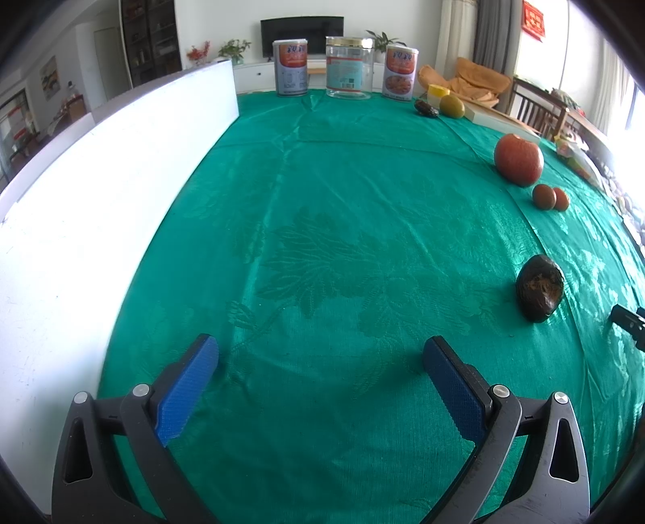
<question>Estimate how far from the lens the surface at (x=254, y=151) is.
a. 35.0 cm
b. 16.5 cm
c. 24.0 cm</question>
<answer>c</answer>
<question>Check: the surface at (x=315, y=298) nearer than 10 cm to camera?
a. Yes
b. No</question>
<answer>b</answer>
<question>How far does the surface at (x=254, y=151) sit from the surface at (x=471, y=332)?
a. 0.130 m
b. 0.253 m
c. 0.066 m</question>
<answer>b</answer>
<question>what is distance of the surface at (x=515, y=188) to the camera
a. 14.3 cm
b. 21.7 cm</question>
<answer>b</answer>
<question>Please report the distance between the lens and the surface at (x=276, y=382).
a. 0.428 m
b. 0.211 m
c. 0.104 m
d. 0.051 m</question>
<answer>c</answer>
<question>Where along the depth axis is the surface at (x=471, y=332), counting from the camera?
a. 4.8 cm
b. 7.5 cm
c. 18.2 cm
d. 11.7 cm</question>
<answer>d</answer>
